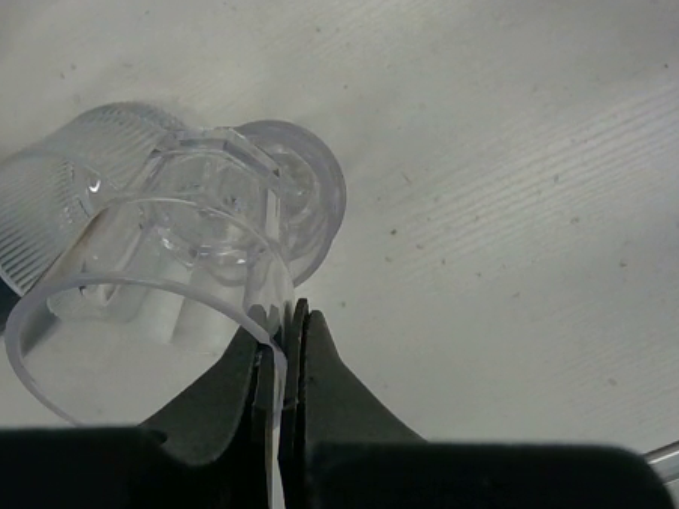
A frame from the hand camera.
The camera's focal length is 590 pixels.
Q1. What's the distance to the spot at pixel column 577, row 234 from the camera position?
A1. About 31.7 centimetres.

Q2. Which is the closer of the two, the tabletop at column 548, row 112 or the spot at pixel column 596, row 422?
A2. The tabletop at column 548, row 112.

Q3. Say the depth of the spot at pixel column 298, row 122.
A3. About 30.9 centimetres.

